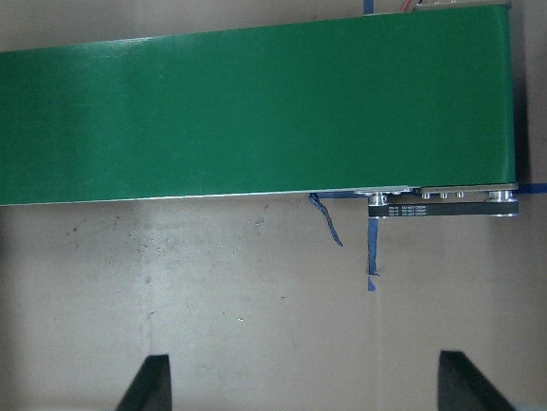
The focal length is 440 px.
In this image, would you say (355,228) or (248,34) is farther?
(355,228)

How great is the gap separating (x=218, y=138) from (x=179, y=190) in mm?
60

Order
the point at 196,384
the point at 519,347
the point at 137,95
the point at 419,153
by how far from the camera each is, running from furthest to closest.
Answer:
the point at 196,384, the point at 519,347, the point at 137,95, the point at 419,153

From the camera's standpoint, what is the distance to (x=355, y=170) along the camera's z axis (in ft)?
1.26

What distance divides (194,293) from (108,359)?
0.418 feet

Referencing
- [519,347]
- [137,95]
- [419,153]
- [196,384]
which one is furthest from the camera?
[196,384]

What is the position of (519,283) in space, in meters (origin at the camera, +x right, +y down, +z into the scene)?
(0.244, 0.077, 0.440)

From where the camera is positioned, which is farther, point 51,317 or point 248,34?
point 51,317

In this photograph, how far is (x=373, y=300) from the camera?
0.46 metres

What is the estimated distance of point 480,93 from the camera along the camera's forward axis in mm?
373

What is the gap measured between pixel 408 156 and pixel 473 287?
16.5 centimetres

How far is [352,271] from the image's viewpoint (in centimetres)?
46.1

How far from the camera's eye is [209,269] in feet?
1.57

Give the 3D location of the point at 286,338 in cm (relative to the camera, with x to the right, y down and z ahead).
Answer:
(1.4, 14.2, 47.1)

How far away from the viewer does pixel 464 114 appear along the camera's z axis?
37.4 cm

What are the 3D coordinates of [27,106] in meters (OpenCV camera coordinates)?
(-0.240, -0.096, 0.427)

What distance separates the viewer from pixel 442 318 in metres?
0.45

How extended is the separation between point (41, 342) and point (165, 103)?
12.57 inches

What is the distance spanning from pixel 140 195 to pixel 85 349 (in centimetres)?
21.6

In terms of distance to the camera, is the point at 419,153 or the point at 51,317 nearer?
the point at 419,153

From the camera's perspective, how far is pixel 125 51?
41.2 centimetres

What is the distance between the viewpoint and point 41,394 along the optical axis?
0.51 m

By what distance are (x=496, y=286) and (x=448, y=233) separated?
69 mm
